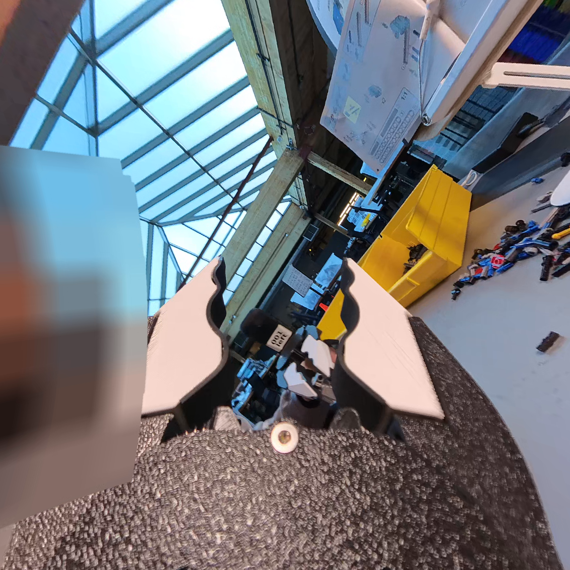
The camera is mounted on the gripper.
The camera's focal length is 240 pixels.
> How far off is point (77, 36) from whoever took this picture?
291.2 centimetres.
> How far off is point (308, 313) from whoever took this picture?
427.1 centimetres.
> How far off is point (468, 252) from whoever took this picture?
37.0 centimetres.
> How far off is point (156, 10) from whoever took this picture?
312.1 centimetres.
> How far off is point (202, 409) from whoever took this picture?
6.6 centimetres.
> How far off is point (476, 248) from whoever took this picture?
33.4 centimetres.
